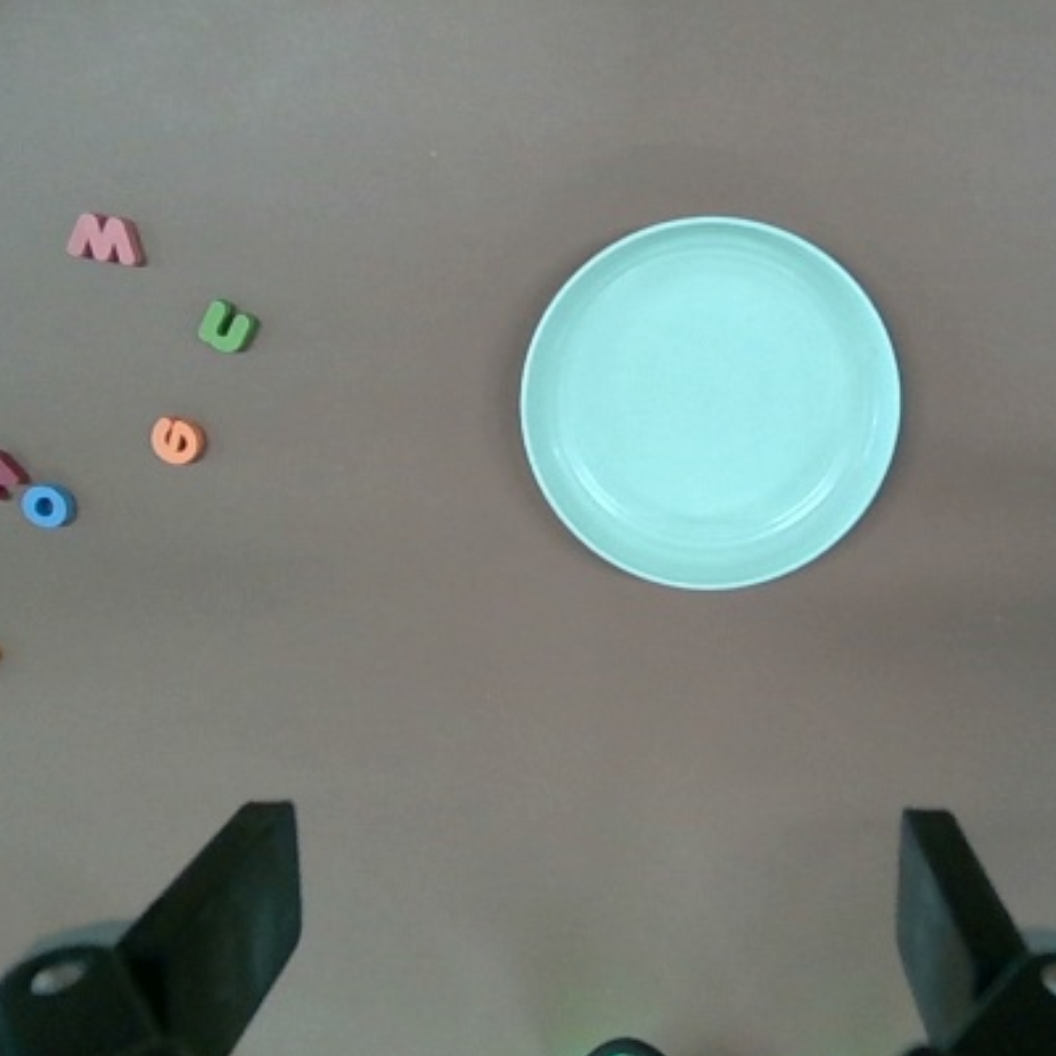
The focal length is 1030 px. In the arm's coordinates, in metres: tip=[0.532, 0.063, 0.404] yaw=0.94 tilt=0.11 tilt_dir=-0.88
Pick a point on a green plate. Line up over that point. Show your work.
Green plate: pixel (707, 406)
Where the gripper would land: (668, 406)
Offset right in the image ≈ 0.022 m
Offset up in the image ≈ 0.001 m
Image right, in the arm's axes = (cos(yaw), sin(yaw)) = (cos(0.94), sin(0.94)) = (0.590, 0.808)
Image up, in the arm's axes = (-sin(yaw), cos(yaw)) = (-0.808, 0.590)
Move = offset right × image right + offset up × image up = 0.022 × (0.590, 0.808) + 0.001 × (-0.808, 0.590) = (0.012, 0.018) m
New position = tip + move = (0.532, 0.063) + (0.012, 0.018) = (0.544, 0.081) m
Distance to move = √(0.012² + 0.018²) = 0.022 m
Lined up to begin with (within 0.02 m)? 0.022 ≥ 0.02, so no
